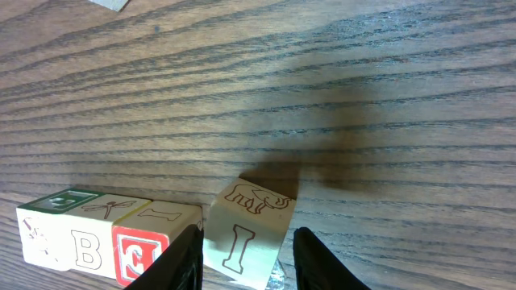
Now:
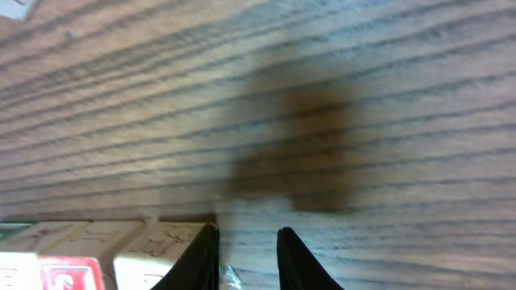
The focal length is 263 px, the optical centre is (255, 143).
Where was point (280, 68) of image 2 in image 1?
[357, 80]
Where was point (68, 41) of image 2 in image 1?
[156, 34]
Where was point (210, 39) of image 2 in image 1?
[292, 46]
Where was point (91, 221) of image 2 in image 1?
[152, 200]
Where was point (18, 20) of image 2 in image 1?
[113, 10]
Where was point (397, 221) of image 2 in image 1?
[452, 240]
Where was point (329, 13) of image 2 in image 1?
[414, 34]
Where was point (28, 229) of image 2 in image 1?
[96, 199]
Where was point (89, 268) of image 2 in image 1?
[160, 243]
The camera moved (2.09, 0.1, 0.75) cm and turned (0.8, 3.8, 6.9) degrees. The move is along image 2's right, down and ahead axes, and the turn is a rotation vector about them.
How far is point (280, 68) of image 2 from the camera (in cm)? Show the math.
In image 1: (357, 80)
Lens distortion: small
Without the rotation = (357, 80) rotated by (-0.8, -3.8, -6.9) degrees = (329, 75)
Disparity in x = 329 - 280 = 49 px
Pixels from centre = 329 - 255 = 74 px
Depth = (focal length * move right - pixels from centre * move ahead) / disparity = (263 * 2.09 - 74 * 0.75) / 49 = (549.67 - 55.5) / 49 = 494.17 / 49 = 10.1 cm
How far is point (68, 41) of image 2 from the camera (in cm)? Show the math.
In image 1: (156, 34)
Lens distortion: small
Without the rotation = (156, 34) rotated by (-0.8, -3.8, -6.9) degrees = (124, 49)
Disparity in x = 124 - 68 = 56 px
Pixels from centre = 124 - 255 = -131 px
Depth = (focal length * move right - pixels from centre * move ahead) / disparity = (263 * 2.09 - (-131) * 0.75) / 56 = (549.67 - (-98.25)) / 56 = 647.92 / 56 = 11.6 cm
